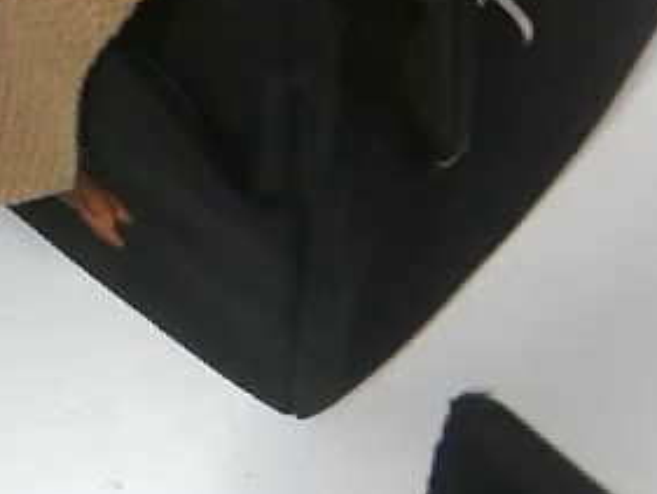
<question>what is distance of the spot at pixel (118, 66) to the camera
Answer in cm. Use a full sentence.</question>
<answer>From the viewpoint of this photo, the spot at pixel (118, 66) is 22.6 centimeters away.</answer>
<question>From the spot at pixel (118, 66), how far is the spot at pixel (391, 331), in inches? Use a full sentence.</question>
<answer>In the real scene, the spot at pixel (118, 66) and the spot at pixel (391, 331) are separated by 5.5 inches, point to point.</answer>
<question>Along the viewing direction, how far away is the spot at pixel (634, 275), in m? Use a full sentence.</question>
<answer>The camera is separated from the spot at pixel (634, 275) by 0.346 meters.</answer>
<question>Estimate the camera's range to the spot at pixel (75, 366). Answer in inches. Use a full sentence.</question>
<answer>The spot at pixel (75, 366) appears at a camera distance of 13.9 inches.</answer>
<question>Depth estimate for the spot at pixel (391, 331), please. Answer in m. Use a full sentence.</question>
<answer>From the lens, the spot at pixel (391, 331) is about 0.337 meters away.</answer>
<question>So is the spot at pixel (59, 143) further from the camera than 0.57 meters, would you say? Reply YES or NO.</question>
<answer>NO.</answer>
